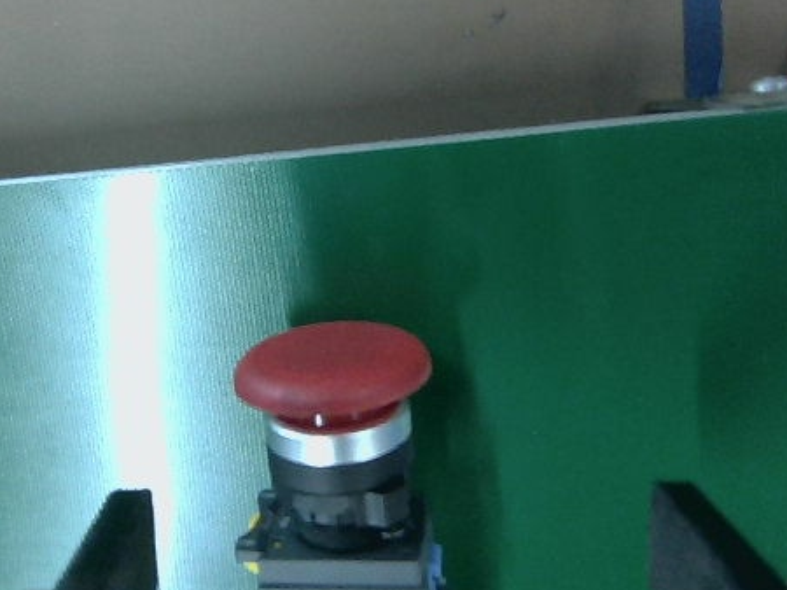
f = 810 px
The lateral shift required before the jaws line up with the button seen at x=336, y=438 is 0.5 in to the left.
